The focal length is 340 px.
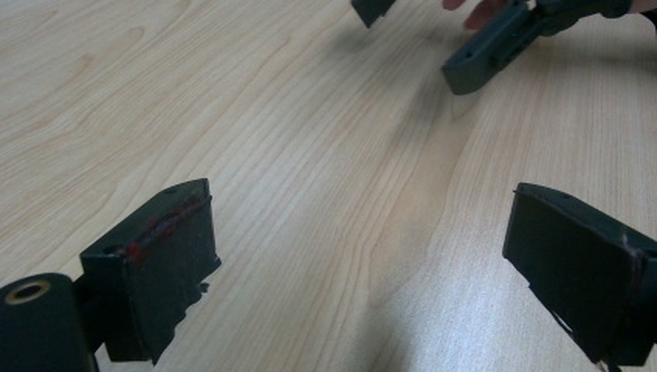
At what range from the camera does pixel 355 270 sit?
0.474ft

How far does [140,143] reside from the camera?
6.96 inches

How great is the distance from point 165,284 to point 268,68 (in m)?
0.180

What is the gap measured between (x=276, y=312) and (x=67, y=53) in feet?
0.718

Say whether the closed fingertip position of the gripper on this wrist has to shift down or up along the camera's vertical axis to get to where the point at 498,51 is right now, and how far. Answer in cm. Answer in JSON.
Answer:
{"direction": "up", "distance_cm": 6.6}

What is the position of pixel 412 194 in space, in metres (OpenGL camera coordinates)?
(0.043, -0.004, -0.170)

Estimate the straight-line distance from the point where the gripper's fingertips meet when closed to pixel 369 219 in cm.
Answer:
4.8

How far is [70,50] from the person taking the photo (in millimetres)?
219

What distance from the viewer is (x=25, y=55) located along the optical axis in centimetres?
21.3

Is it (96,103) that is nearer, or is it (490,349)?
(490,349)

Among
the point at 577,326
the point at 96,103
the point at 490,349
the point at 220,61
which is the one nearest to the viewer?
the point at 577,326

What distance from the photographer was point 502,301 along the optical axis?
141mm

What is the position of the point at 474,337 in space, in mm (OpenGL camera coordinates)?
(58, -59, -132)

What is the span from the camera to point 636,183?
18.4 centimetres

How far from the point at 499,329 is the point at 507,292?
17mm

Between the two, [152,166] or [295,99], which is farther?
[295,99]

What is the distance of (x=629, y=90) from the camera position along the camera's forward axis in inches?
9.26

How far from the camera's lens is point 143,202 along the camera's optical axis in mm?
156

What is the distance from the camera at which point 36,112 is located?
0.185m

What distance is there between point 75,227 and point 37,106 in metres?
0.091

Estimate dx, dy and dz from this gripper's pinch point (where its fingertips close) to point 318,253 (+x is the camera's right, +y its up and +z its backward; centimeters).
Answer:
(-1.4, -2.2, -3.4)

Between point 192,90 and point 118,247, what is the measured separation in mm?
165

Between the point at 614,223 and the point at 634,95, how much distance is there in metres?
0.236

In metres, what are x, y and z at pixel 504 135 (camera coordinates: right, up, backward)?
(0.105, 0.030, -0.200)

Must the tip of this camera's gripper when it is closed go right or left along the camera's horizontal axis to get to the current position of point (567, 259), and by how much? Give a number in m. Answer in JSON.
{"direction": "right", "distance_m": 0.042}

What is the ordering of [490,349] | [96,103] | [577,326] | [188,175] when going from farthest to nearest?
[96,103]
[188,175]
[490,349]
[577,326]

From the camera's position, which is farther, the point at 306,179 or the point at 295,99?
the point at 295,99
